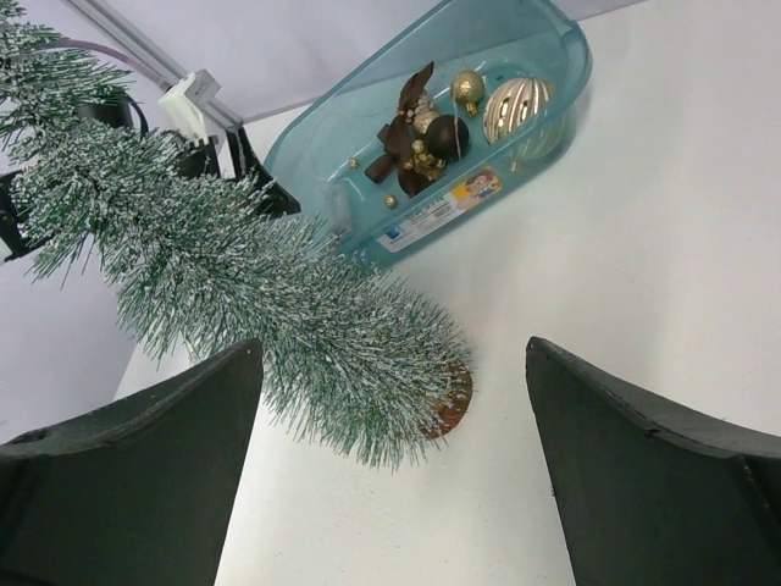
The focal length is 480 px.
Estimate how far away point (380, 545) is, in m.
0.395
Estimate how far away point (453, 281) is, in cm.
46.3
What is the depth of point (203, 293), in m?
0.263
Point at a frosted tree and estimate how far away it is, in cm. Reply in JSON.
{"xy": [233, 275], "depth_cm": 26.2}
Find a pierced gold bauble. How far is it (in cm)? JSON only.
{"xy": [513, 109], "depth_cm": 41.7}
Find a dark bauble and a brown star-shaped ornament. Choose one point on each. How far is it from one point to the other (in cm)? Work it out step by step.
Dark bauble: at (448, 136), depth ≈ 49.7 cm
Brown star-shaped ornament: at (405, 136), depth ≈ 53.6 cm
Difference across the image ≈ 4.6 cm
Depth difference = 53.6 - 49.7 = 3.9 cm
Straight-line distance = sqrt(difference across the image^2 + depth difference^2) = sqrt(4.6^2 + 3.9^2) = 6.0 cm
